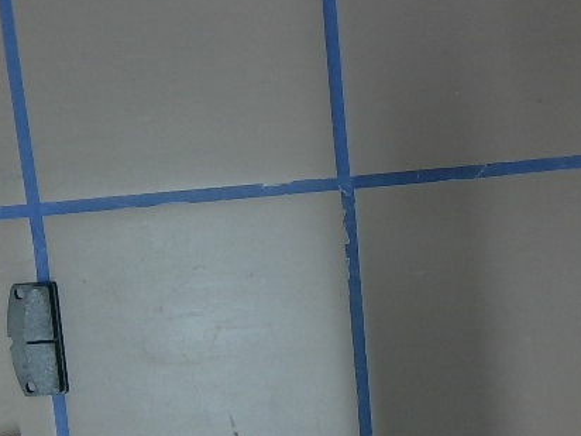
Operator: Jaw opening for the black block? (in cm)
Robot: 4.1 centimetres.
